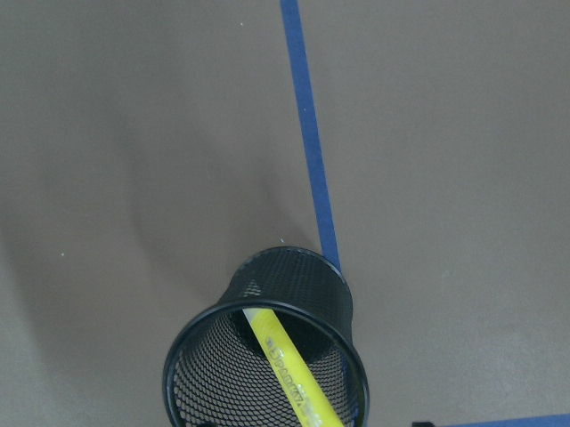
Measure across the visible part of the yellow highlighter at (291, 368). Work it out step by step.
True size ≈ 1.4 cm
Edges: (277, 377), (304, 361)
Size in pixels = √((304 − 277)² + (377 − 361)²) = 31 px
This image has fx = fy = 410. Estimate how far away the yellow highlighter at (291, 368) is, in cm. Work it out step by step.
Depth = focal length × true size / size in pixels = 410 × 1.4 / 31 = 18.5 cm
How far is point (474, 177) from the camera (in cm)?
24.4
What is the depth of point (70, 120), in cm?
26.4
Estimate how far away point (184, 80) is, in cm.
25.1
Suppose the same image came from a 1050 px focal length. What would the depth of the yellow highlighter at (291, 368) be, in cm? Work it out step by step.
Depth = focal length × true size / size in pixels = 1050 × 1.4 / 31 = 47.4 cm
